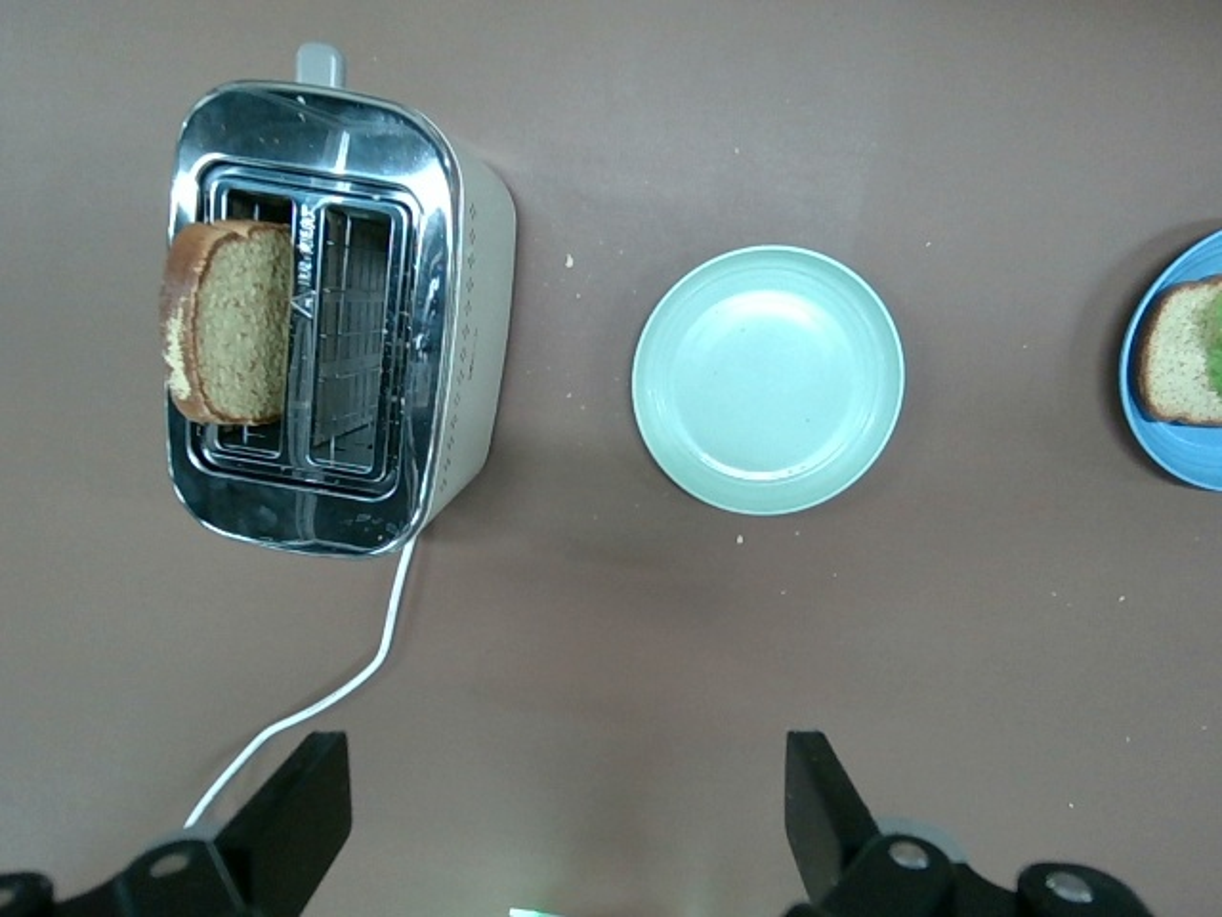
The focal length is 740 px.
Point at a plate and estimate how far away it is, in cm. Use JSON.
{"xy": [770, 354], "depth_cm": 55.6}
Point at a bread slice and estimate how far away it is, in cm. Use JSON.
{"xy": [226, 291], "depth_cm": 36.2}
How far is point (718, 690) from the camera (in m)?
0.625
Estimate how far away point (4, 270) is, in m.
0.572
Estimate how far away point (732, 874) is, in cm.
66.5
